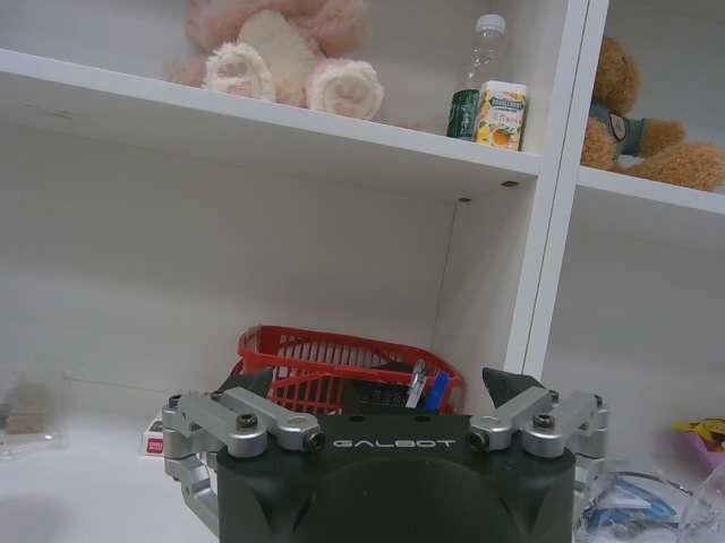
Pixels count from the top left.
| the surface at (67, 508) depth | 339 millimeters |
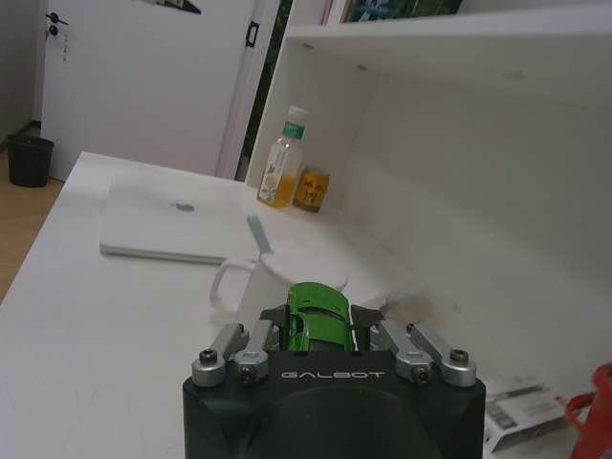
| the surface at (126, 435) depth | 246 millimeters |
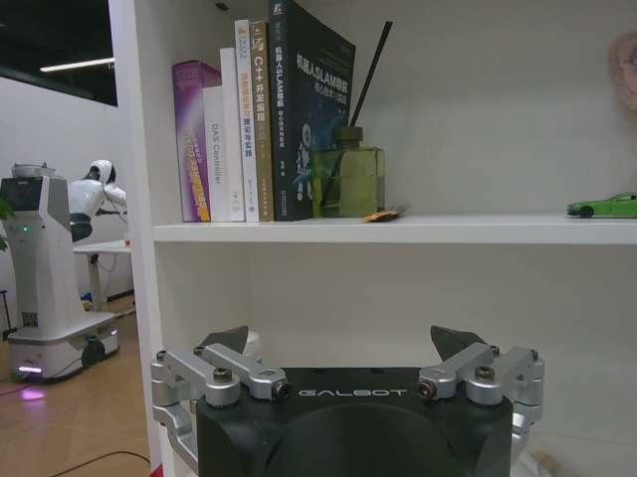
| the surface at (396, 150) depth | 607 millimeters |
